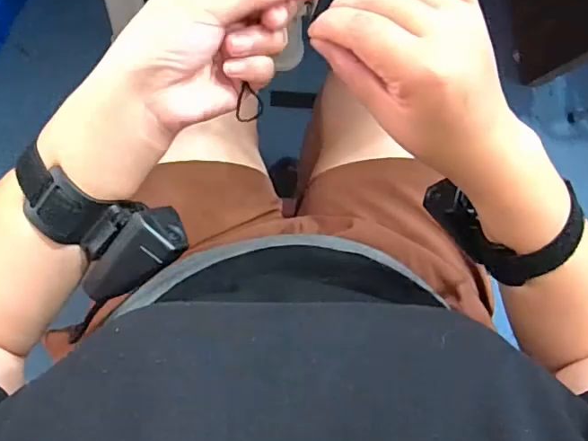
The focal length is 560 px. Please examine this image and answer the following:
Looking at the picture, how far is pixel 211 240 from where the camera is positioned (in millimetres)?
491

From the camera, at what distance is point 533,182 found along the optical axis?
296 millimetres

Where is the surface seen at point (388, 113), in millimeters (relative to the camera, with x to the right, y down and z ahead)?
(49, -54, 279)

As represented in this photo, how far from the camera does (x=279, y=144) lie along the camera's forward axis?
42.20 inches

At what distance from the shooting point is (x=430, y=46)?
0.811 feet

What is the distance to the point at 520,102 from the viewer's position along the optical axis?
1.236m

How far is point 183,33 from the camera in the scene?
267 millimetres

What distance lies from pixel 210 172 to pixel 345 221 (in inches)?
5.24

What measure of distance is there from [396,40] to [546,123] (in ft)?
3.790

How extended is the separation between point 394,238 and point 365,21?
0.269 metres

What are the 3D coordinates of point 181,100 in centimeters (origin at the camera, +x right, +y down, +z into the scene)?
(-5.9, -6.4, 28.7)

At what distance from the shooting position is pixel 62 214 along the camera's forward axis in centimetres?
28.7

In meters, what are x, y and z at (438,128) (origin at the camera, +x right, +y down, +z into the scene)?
(0.071, -0.044, 0.262)

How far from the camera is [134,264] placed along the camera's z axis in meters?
0.301

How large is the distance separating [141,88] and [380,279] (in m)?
0.257

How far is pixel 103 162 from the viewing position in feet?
0.936
